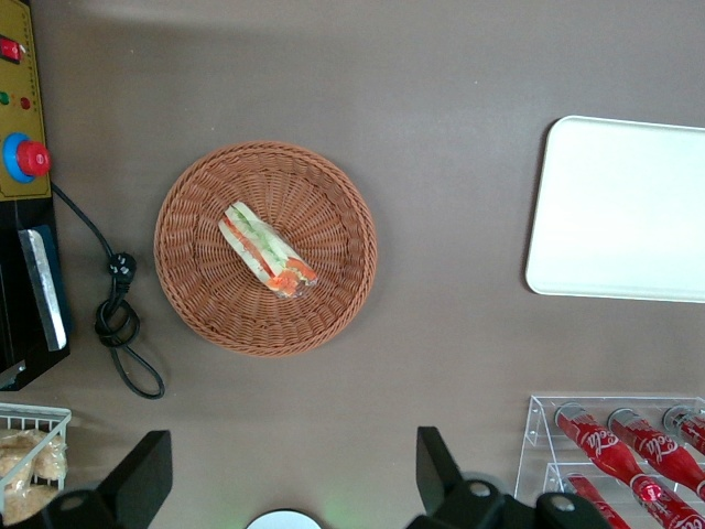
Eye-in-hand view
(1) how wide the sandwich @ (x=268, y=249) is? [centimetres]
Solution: about 5.5 cm
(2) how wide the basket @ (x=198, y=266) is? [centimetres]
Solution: about 30.2 cm
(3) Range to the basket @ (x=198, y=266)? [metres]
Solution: about 0.609 m
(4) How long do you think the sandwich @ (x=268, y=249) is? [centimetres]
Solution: about 15.4 cm
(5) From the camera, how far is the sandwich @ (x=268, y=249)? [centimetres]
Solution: about 52.5 cm
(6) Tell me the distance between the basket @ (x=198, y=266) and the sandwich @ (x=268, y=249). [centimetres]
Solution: about 14.5 cm
